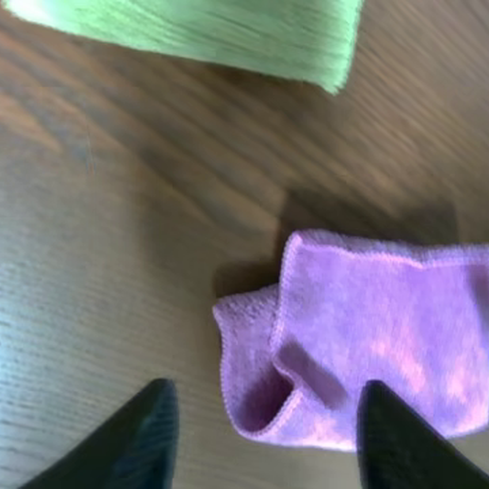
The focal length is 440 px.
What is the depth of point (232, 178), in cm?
23.0
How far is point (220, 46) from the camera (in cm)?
19.0
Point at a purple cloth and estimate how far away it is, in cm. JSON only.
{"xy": [382, 310], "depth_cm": 23.2}
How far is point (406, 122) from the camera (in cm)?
27.4
